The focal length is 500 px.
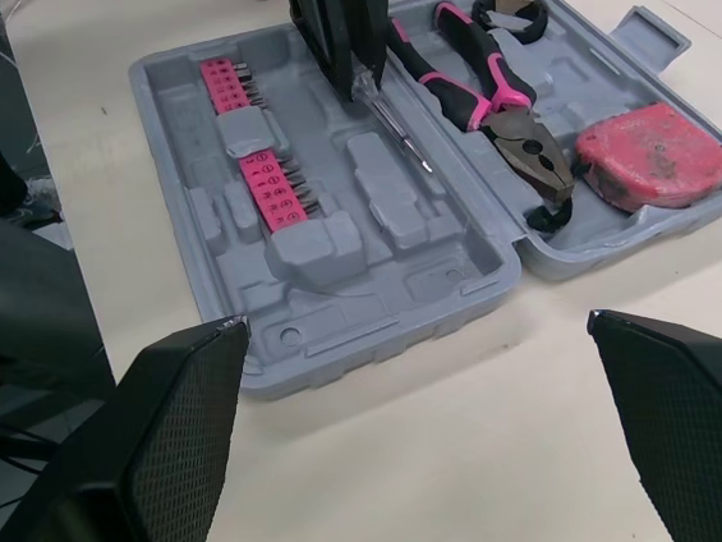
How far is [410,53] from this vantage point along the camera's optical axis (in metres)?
0.276

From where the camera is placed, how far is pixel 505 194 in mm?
220

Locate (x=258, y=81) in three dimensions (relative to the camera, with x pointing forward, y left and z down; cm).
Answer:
(27.9, 5.6, -10.4)

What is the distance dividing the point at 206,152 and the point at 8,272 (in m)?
0.190

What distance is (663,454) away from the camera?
7.6 cm

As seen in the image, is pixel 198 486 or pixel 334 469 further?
pixel 334 469

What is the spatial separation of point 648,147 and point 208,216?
20.0 cm

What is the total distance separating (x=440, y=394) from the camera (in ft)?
0.591

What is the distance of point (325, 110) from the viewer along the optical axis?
261 millimetres

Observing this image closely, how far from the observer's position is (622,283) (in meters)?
0.208

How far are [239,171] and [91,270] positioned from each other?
7.7 centimetres

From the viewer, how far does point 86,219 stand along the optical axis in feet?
0.766

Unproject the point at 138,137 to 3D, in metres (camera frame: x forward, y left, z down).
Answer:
(0.265, 0.116, -0.069)

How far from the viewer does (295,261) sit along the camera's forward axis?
0.654ft

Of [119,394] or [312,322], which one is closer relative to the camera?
[119,394]

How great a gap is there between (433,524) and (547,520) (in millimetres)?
36

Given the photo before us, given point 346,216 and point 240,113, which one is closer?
point 346,216
